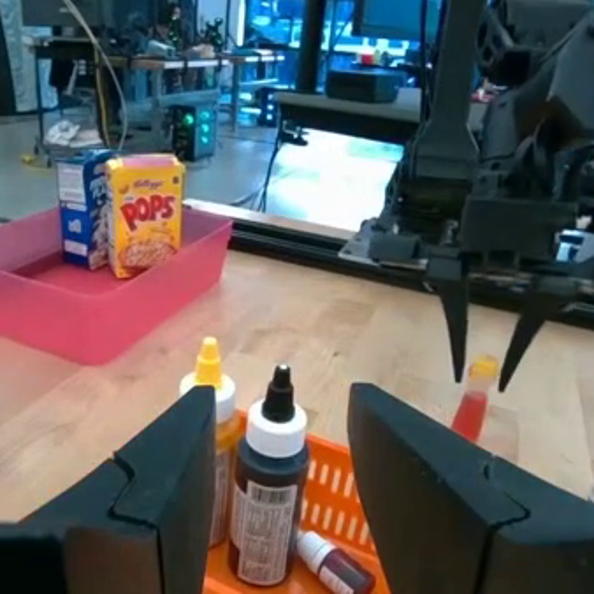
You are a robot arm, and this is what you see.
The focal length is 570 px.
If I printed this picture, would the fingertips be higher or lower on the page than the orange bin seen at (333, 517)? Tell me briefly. The fingertips are higher in the picture.
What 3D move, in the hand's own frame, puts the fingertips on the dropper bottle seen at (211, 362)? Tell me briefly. Move the gripper 0.017m to the left, 0.062m down and 0.146m forward.
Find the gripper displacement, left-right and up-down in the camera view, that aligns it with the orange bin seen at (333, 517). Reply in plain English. Needs 0.048m to the right and 0.161m down to point at the orange bin.
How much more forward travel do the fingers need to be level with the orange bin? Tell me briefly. 0.157m along the approach axis.
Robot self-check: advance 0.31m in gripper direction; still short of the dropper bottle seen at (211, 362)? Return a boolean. false
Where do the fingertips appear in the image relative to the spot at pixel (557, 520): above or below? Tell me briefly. The fingertips appear above the spot at pixel (557, 520) in the image.
